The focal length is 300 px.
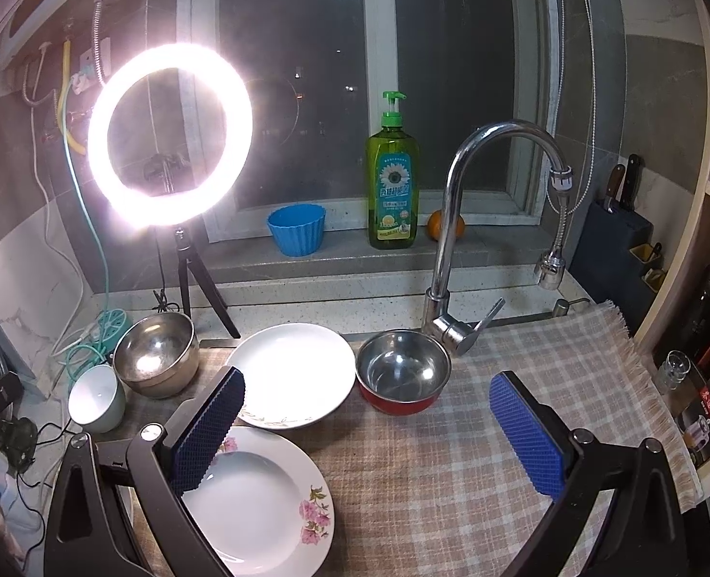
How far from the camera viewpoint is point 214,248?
23.77 inches

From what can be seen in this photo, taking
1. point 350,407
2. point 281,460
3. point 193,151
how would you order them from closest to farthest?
point 281,460 → point 350,407 → point 193,151

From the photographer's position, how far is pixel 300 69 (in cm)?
44.7

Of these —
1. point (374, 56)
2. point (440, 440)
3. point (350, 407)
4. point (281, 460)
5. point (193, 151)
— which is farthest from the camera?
point (193, 151)

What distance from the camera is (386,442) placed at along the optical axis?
1.009 feet

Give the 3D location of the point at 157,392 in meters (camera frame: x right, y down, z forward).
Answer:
(-0.264, 0.138, 0.314)

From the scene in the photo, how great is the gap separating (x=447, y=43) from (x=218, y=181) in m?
0.510

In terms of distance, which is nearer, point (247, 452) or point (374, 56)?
point (247, 452)

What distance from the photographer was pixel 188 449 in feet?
0.213

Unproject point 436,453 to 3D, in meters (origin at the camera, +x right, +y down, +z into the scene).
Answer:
(0.091, 0.187, 0.290)

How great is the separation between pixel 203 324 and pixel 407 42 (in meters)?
0.684

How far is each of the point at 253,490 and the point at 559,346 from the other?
482 millimetres

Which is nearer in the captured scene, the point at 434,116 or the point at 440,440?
the point at 440,440

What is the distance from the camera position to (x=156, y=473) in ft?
0.160

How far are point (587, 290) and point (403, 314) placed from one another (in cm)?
40.3

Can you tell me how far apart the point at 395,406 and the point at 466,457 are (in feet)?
0.350

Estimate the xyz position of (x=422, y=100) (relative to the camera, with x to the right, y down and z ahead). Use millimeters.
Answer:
(133, -377, 498)

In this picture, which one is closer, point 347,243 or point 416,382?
point 416,382

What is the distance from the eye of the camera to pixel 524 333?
1.400ft

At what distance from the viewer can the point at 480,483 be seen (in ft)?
0.830

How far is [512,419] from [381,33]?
0.603 meters

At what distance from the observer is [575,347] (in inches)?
15.13

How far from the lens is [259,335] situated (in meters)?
0.424
